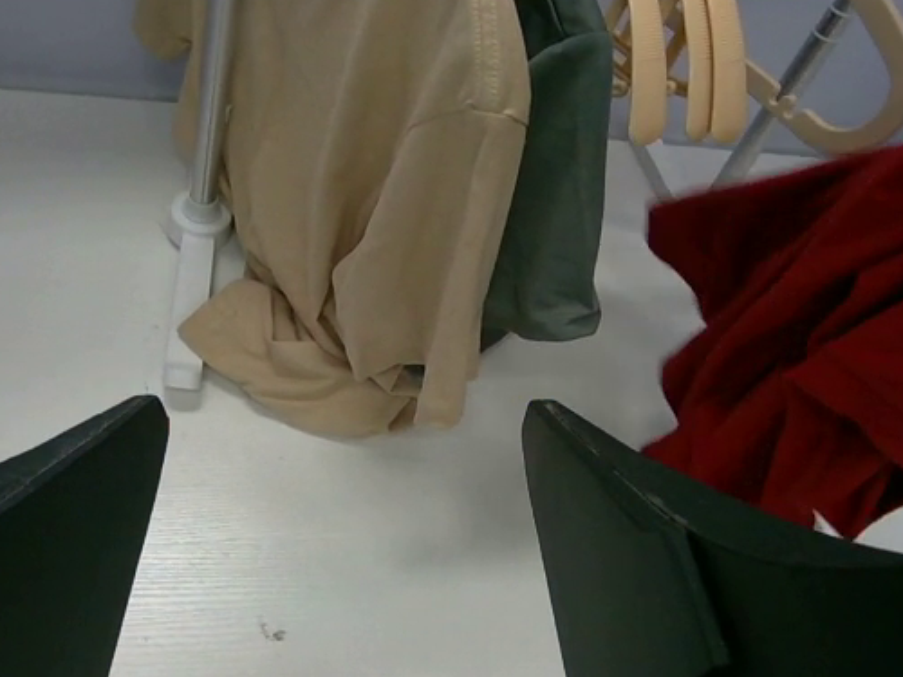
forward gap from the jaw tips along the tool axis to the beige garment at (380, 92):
10.4 inches.
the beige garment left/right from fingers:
0.4 inches right.
